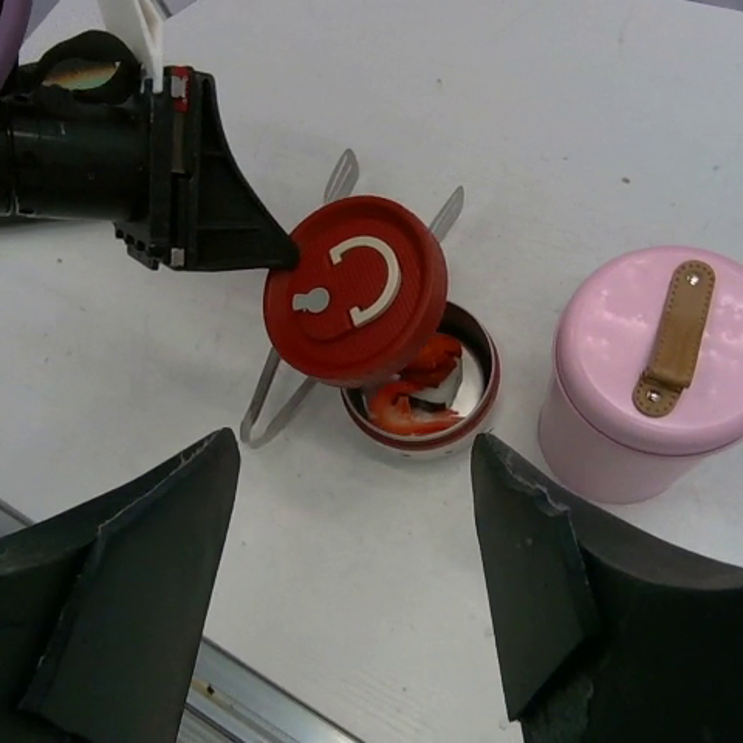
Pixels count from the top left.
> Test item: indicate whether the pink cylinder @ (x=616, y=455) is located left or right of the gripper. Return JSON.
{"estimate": "right"}
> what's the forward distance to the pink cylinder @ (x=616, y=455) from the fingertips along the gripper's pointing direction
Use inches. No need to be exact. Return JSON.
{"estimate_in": 4}
